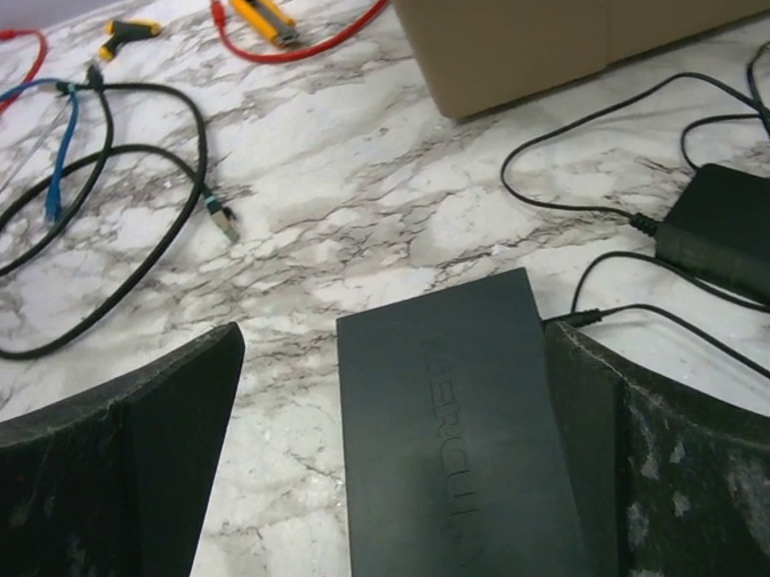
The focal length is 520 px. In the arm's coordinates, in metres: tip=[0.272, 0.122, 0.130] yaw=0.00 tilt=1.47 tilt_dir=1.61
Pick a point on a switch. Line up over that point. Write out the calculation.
Switch: at (453, 439)
Where the gripper would land: (468, 429)
Error right in the picture ≈ -0.007 m
Error up in the picture ≈ -0.003 m
Picture right, in the arm's axes = (cos(yaw), sin(yaw)) = (cos(0.00), sin(0.00)) = (1.000, 0.000)
Picture up, in the arm's axes = (-sin(yaw), cos(yaw)) = (0.000, 1.000)
Move = error right * picture right + error up * picture up = -0.007 * (1.000, 0.000) + (-0.003) * (0.000, 1.000) = (-0.007, -0.003) m
Goal = tip + move = (0.272, 0.122) + (-0.007, -0.003) = (0.265, 0.119) m
Distance to move = sqrt((-0.007)^2 + (-0.003)^2) = 0.008 m
Lined up to begin with (within 0.02 m)? 0.008 < 0.02, so yes
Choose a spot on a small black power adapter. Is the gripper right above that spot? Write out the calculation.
Small black power adapter: at (760, 232)
Where the gripper would land: (468, 429)
Error right in the picture ≈ 0.132 m
Error up in the picture ≈ 0.066 m
Picture right, in the arm's axes = (cos(yaw), sin(yaw)) = (cos(0.00), sin(0.00)) = (1.000, 0.000)
Picture up, in the arm's axes = (-sin(yaw), cos(yaw)) = (0.000, 1.000)
Move = error right * picture right + error up * picture up = 0.132 * (1.000, 0.000) + 0.066 * (0.000, 1.000) = (0.132, 0.066) m
Goal = tip + move = (0.272, 0.122) + (0.132, 0.066) = (0.404, 0.188) m
Distance to move = sqrt(0.132^2 + 0.066^2) = 0.148 m
Lined up (within 0.02 m)? 0.148 >= 0.02, so no
